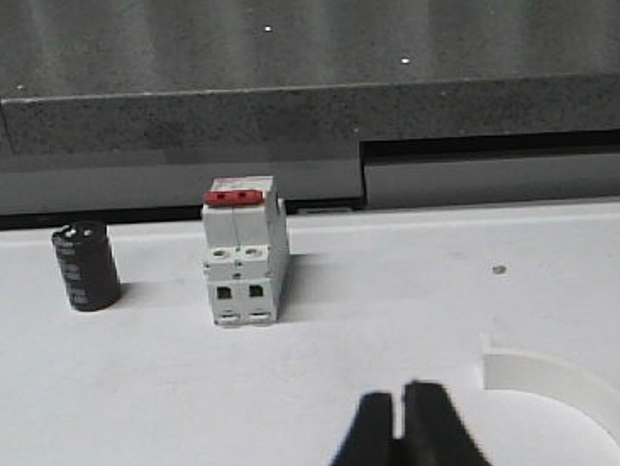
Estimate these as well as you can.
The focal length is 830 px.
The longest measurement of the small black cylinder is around 5.4 cm.
